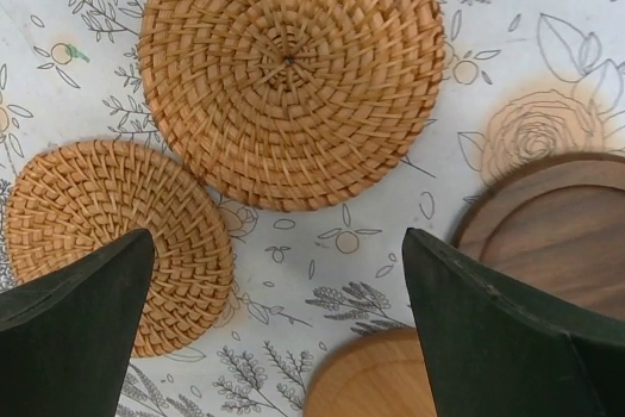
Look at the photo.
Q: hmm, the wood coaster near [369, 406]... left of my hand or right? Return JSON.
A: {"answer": "right"}
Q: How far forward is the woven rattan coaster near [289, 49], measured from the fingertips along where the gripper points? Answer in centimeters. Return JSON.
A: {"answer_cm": 5.9}
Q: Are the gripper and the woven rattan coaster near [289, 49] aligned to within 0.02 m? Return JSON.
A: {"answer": false}
